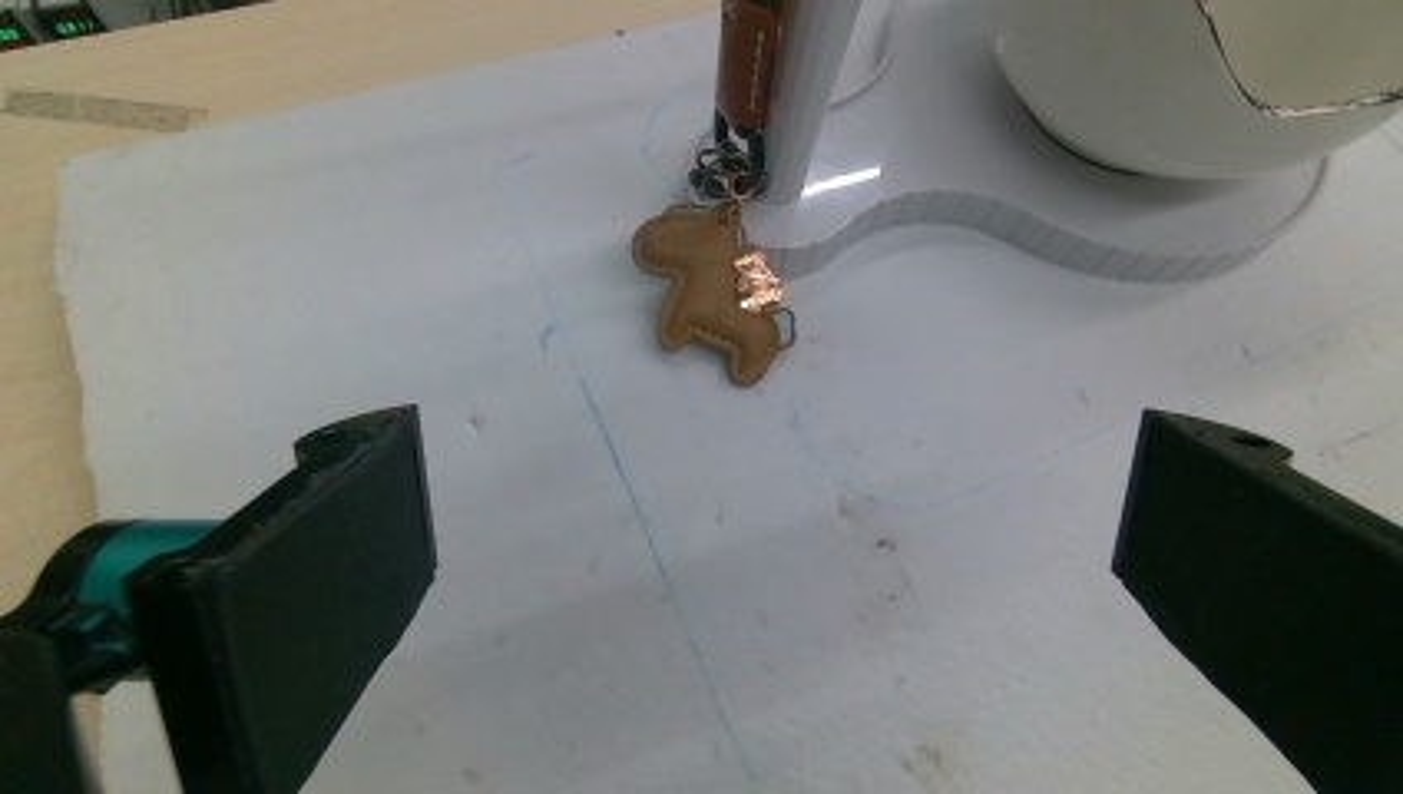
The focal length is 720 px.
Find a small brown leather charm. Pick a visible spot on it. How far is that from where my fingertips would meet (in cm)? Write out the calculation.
Where the fingertips would meet: at (763, 444), depth ≈ 11.4 cm
Small brown leather charm: at (723, 309), depth ≈ 21.4 cm
Forward = object depth − fingertip depth = 21.4 − 11.4 = 10.0 cm
Right of the fingertips ≈ -0.3 cm
Down from the fingertips ≈ -3.4 cm
Distance = √(forward² + right² + down²) = √(10.0² + (-0.3)² + (-3.4)²) = 10.6 cm
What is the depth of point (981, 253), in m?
0.246
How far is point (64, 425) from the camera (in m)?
0.214
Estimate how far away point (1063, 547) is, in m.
0.206
